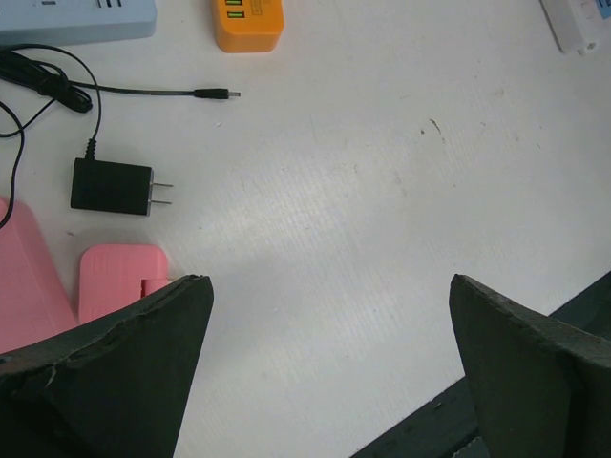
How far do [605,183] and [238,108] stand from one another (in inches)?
16.40

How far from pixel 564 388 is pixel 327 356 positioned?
0.982 ft

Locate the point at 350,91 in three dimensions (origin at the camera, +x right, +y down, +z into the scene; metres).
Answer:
(0.041, -0.124, 0.373)

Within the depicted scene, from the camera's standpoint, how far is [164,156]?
1.082ft

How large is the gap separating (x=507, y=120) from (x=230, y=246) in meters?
0.309

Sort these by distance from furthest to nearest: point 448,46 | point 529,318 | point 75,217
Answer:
point 448,46 > point 75,217 > point 529,318

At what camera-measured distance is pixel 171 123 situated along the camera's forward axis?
33.2cm

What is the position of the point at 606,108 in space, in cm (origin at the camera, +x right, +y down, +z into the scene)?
(35.0, -14.1, 45.6)

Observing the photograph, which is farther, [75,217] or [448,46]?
[448,46]

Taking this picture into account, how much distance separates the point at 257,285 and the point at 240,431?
0.389 feet

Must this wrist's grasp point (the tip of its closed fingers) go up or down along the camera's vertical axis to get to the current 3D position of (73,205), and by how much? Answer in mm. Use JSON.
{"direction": "up", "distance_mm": 36}

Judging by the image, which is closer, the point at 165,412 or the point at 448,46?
the point at 165,412

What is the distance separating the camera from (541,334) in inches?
3.36

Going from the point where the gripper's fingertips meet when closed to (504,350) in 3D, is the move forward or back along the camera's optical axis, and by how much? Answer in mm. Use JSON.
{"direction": "back", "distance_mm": 53}

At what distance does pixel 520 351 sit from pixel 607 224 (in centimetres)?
47.2

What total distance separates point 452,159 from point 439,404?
0.235 metres

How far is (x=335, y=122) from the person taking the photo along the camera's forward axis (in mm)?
367

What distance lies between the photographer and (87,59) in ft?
1.043

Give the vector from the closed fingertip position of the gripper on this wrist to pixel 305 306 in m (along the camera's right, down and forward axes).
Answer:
(-0.008, 0.046, 0.205)

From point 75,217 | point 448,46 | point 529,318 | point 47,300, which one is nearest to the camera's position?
point 529,318

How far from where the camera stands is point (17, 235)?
0.912 feet

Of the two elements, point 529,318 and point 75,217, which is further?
point 75,217

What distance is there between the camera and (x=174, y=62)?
1.095 feet

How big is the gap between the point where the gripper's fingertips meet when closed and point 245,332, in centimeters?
21.0

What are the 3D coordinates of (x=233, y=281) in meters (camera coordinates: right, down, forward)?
(-0.058, 0.042, 0.339)

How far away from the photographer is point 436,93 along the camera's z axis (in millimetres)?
397

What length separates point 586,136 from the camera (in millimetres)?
447
